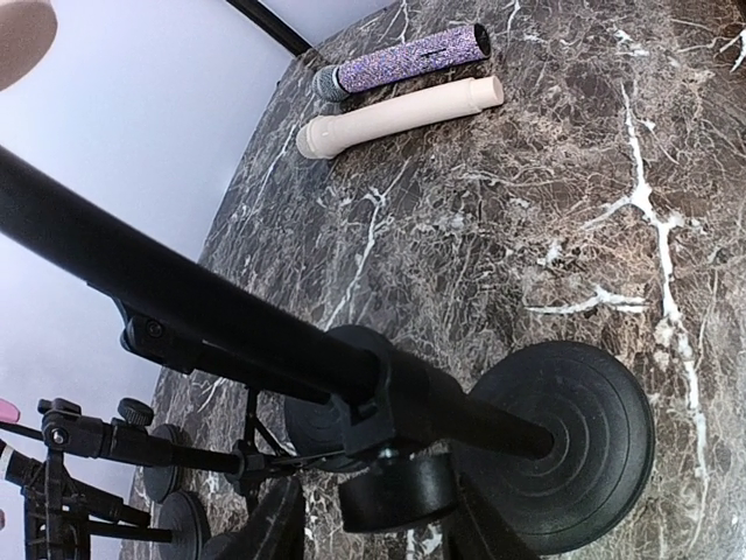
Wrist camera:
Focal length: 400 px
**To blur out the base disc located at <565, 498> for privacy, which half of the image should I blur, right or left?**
right

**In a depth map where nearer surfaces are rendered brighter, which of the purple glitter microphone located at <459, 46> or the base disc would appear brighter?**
the base disc

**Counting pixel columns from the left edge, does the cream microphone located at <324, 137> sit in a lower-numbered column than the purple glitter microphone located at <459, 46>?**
yes

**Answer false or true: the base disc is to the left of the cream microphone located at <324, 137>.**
false

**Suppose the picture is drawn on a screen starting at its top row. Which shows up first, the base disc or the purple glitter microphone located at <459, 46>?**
the purple glitter microphone

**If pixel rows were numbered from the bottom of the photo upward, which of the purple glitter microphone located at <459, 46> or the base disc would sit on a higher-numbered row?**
the purple glitter microphone

